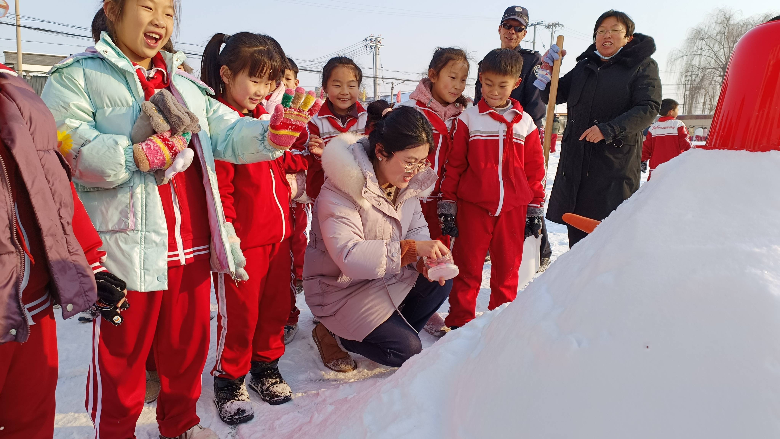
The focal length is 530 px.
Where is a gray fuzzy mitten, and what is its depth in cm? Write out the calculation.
Pixel: (236, 252)
Edge pixels: (228, 223), (244, 279)
Apparent size = √((244 − 228)² + (279 − 223)²) = 58 px
Physical size ≈ 16.8 cm
Distance = focal length × physical size ÷ apparent size = 530 × 16.8 ÷ 58 = 153.5 cm
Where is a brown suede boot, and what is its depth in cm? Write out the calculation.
Pixel: (331, 351)
Edge pixels: (314, 326), (348, 371)
Apparent size = √((348 − 314)² + (371 − 326)²) = 56 px
Physical size ≈ 20.4 cm
Distance = focal length × physical size ÷ apparent size = 530 × 20.4 ÷ 56 = 193.1 cm
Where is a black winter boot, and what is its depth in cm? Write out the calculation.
Pixel: (232, 401)
Edge pixels: (217, 376), (242, 422)
Apparent size = √((242 − 217)² + (422 − 376)²) = 52 px
Physical size ≈ 16.2 cm
Distance = focal length × physical size ÷ apparent size = 530 × 16.2 ÷ 52 = 165.1 cm
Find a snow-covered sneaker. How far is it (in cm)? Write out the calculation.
Pixel: (195, 433)
Edge pixels: (160, 436), (215, 433)
Apparent size = √((215 − 160)² + (436 − 433)²) = 55 px
Physical size ≈ 15.9 cm
Distance = focal length × physical size ÷ apparent size = 530 × 15.9 ÷ 55 = 153.2 cm
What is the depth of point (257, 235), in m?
1.668
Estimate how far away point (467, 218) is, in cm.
216.3
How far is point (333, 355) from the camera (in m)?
1.939
